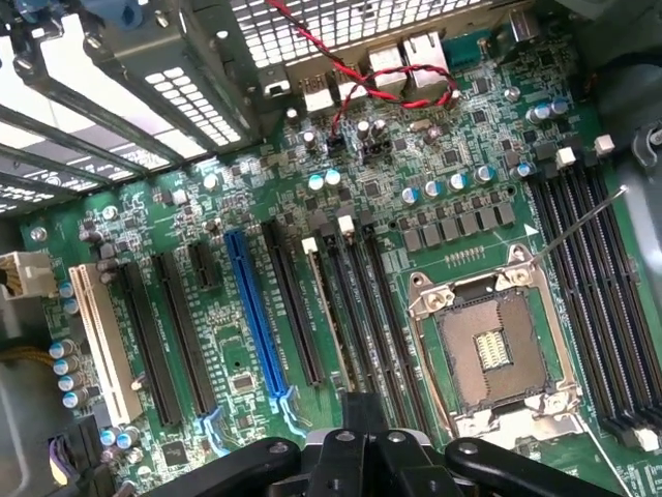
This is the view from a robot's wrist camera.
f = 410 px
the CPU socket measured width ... 8cm
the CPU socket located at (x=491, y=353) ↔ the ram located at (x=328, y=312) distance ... 9cm
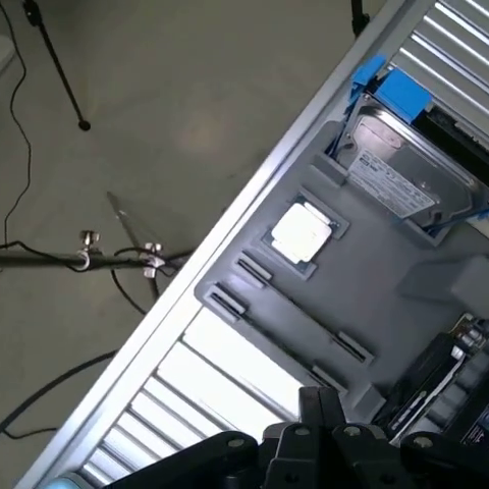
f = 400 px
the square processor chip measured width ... 4cm
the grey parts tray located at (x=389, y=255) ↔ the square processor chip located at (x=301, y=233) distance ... 8cm
